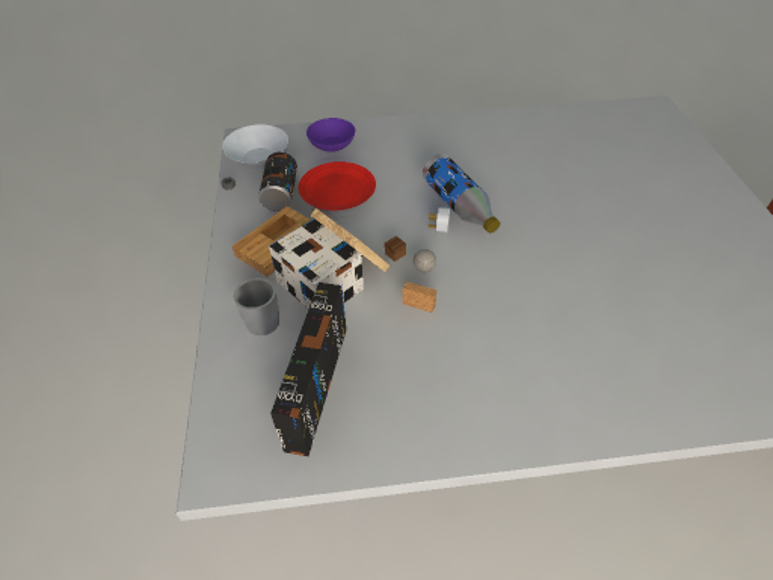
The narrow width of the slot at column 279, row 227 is 3.6 cm.
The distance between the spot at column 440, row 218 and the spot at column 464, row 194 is 6.7 cm.
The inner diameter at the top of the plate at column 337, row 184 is 16.3 cm.
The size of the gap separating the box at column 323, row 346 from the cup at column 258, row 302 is 7.5 cm.
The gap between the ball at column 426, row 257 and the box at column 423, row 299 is 5.5 cm.
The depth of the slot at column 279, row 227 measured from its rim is 2.5 cm.
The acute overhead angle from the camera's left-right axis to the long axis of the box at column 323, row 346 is 79°.
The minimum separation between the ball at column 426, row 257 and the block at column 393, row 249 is 2.9 cm.
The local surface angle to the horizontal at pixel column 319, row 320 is 1°.
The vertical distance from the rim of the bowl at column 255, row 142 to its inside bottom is 3.6 cm.
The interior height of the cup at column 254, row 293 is 6.7 cm.
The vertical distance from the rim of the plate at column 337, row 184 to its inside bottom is 1.0 cm.
